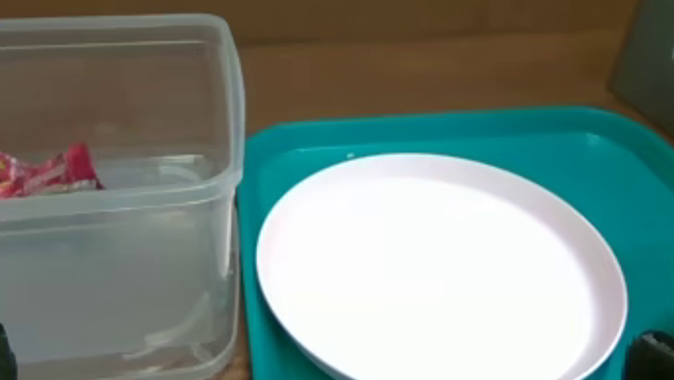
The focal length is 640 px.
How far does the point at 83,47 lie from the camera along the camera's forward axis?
0.370 metres

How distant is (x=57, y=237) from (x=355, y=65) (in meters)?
0.385

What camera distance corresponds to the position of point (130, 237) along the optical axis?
248 mm

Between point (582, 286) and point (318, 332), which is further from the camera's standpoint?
point (582, 286)

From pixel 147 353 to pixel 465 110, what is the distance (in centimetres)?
32.9

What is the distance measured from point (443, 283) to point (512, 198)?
8.0 centimetres

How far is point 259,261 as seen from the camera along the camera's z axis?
323 mm

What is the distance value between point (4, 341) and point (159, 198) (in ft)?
0.455

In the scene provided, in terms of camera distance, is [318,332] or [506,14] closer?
[318,332]

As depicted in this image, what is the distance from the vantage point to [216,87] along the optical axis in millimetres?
365

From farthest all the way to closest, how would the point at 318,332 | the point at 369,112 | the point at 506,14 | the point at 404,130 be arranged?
the point at 506,14
the point at 369,112
the point at 404,130
the point at 318,332

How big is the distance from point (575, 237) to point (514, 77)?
25.2cm

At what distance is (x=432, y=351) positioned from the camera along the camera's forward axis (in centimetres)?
30.6

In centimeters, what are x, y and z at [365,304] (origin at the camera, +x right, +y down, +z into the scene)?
(1.4, 5.7, 32.8)

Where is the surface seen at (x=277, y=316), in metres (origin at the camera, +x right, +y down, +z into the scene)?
(-0.027, 0.057, 0.297)

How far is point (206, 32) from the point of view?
370 mm

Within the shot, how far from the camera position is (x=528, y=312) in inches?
12.92

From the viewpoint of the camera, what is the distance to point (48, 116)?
39.4 cm

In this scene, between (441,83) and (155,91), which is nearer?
(155,91)

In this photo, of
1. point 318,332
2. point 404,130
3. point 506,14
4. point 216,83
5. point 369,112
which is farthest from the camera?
point 506,14

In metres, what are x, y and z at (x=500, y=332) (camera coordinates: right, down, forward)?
(0.079, 0.068, 0.318)

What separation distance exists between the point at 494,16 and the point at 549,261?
365 millimetres

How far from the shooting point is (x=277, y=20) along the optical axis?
60.2cm
